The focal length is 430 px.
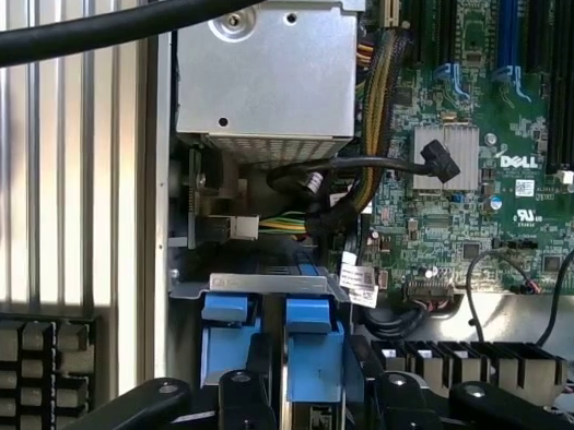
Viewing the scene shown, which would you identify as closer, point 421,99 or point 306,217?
point 306,217

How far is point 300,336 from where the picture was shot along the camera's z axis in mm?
162

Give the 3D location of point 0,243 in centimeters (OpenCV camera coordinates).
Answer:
(-21.6, 2.2, 31.5)

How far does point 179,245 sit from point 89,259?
18.5cm

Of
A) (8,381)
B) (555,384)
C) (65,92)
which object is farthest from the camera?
(65,92)

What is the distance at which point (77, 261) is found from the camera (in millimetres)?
316

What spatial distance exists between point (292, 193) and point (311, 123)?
132 mm

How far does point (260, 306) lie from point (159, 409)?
82 millimetres

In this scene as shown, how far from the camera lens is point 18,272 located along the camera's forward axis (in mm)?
316

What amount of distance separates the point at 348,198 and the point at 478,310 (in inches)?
6.34

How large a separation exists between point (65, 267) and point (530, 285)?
0.334 meters

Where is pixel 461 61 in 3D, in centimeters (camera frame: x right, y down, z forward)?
(12.1, -10.6, 30.2)

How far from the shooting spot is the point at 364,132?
0.223 m

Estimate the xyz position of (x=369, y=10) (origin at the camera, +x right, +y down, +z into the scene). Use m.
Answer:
(0.056, -0.140, 0.297)

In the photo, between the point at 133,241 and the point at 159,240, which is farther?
the point at 133,241

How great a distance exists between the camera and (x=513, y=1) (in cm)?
29.5

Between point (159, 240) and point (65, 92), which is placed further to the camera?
point (65, 92)

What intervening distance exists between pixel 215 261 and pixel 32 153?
0.213m

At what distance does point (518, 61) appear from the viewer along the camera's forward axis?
0.989 ft

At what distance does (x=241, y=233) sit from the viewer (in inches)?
8.42

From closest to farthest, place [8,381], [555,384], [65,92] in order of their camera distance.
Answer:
[555,384] → [8,381] → [65,92]

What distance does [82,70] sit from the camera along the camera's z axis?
312mm

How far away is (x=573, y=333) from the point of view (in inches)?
12.72
